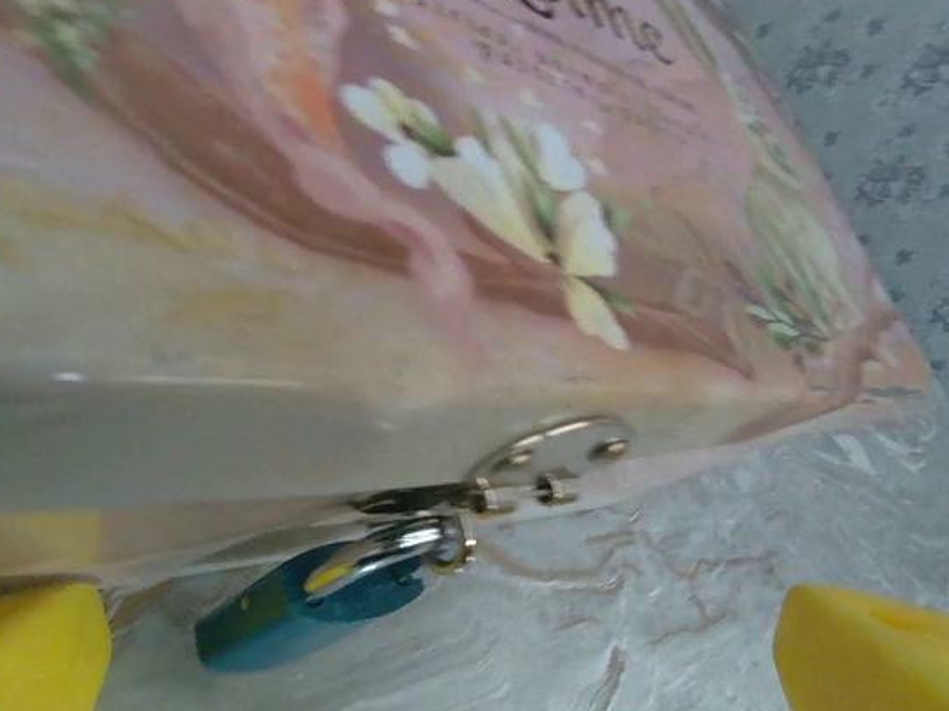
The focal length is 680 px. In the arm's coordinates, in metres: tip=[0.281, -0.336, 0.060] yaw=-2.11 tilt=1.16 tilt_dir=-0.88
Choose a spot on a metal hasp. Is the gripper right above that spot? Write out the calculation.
Metal hasp: at (560, 454)
Going straight down, the gripper lands at: (289, 671)
Offset right in the image: about -0.001 m
Offset up in the image: about 0.016 m
Image right, in the arm's axes = (cos(yaw), sin(yaw)) = (cos(-2.11), sin(-2.11)) = (-0.513, -0.858)
Image up, in the arm's axes = (-sin(yaw), cos(yaw)) = (0.858, -0.513)
Move = offset right * image right + offset up * image up = -0.001 * (-0.513, -0.858) + 0.016 * (0.858, -0.513) = (0.014, -0.007) m
Target = tip + move = (0.281, -0.336) + (0.014, -0.007) = (0.295, -0.343) m
Distance to move = sqrt(0.014^2 + (-0.007)^2) = 0.016 m
Lined up (within 0.02 m)? 0.016 < 0.02, so yes
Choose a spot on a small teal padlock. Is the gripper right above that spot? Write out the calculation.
Small teal padlock: at (299, 607)
Going straight down, the gripper lands at: (289, 671)
Offset right in the image: about -0.015 m
Offset up in the image: about 0.003 m
Image right, in the arm's axes = (cos(yaw), sin(yaw)) = (cos(-2.11), sin(-2.11)) = (-0.513, -0.858)
Image up, in the arm's axes = (-sin(yaw), cos(yaw)) = (0.858, -0.513)
Move = offset right * image right + offset up * image up = -0.015 * (-0.513, -0.858) + 0.003 * (0.858, -0.513) = (0.010, 0.011) m
Target = tip + move = (0.281, -0.336) + (0.010, 0.011) = (0.291, -0.325) m
Distance to move = sqrt(0.010^2 + 0.011^2) = 0.015 m
Lined up (within 0.02 m)? 0.015 < 0.02, so yes
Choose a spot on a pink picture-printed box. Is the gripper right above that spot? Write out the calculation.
Pink picture-printed box: at (386, 176)
Going straight down, the gripper lands at: (289, 671)
Offset right in the image: about -0.035 m (measured parallel to the ground, though from here the point appears right of the landing spot)
Offset up in the image: about 0.031 m
Image right, in the arm's axes = (cos(yaw), sin(yaw)) = (cos(-2.11), sin(-2.11)) = (-0.513, -0.858)
Image up, in the arm's axes = (-sin(yaw), cos(yaw)) = (0.858, -0.513)
Move = offset right * image right + offset up * image up = -0.035 * (-0.513, -0.858) + 0.031 * (0.858, -0.513) = (0.045, 0.014) m
Target = tip + move = (0.281, -0.336) + (0.045, 0.014) = (0.326, -0.322) m
Distance to move = sqrt(0.045^2 + 0.014^2) = 0.047 m
Lined up (within 0.02 m)? 0.047 >= 0.02, so no
